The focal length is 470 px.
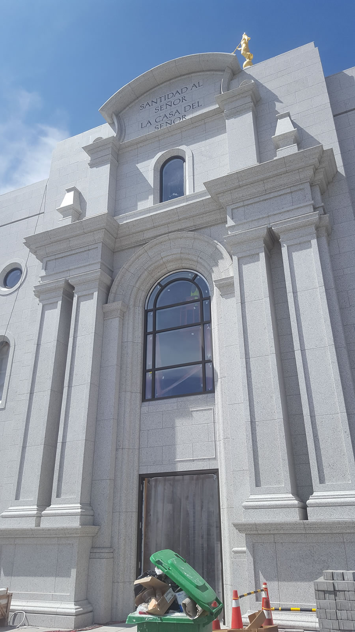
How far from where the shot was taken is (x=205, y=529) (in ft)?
34.9

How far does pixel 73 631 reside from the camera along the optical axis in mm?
9469

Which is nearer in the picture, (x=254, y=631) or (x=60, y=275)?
(x=254, y=631)

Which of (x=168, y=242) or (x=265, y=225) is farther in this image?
(x=168, y=242)

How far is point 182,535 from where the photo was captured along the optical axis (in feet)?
35.4

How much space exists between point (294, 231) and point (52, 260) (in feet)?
25.1

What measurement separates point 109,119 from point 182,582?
51.9 ft

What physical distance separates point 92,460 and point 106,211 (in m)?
7.18

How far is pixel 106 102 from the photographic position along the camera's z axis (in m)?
17.3

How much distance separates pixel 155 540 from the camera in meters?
11.0

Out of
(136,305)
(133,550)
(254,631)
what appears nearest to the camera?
(254,631)

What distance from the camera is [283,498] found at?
356 inches

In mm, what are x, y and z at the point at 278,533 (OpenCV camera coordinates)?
(1887, 4049, 8766)

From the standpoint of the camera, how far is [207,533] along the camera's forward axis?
34.7 feet

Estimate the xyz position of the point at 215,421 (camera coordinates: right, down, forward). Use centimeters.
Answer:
(93, 256, 1138)

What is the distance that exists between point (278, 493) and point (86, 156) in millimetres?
14089

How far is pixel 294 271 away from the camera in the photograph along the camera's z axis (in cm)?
1092

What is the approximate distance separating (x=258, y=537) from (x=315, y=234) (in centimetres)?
668

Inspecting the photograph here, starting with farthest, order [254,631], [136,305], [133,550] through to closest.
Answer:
[136,305], [133,550], [254,631]

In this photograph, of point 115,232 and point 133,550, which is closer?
point 133,550

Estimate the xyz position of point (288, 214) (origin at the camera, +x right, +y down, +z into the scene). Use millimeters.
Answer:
(2722, -2490, 11523)

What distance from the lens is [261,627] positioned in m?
7.21

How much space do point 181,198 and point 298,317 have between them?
230 inches
